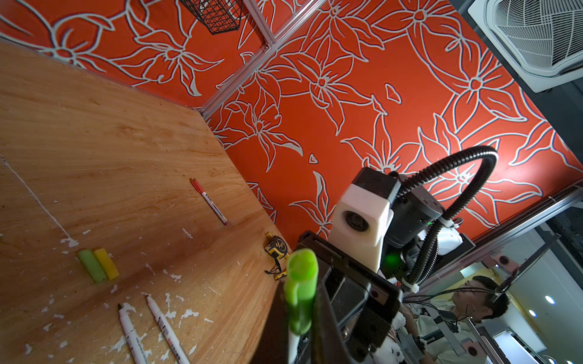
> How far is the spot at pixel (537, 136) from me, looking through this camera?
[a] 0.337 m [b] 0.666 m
b
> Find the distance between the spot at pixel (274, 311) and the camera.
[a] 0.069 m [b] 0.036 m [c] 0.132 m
a
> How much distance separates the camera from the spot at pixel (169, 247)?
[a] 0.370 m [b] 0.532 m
a
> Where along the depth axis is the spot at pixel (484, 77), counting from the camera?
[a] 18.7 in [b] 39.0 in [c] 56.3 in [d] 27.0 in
d
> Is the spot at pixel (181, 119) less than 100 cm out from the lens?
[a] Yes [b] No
a
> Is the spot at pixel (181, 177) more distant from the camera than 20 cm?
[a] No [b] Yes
b
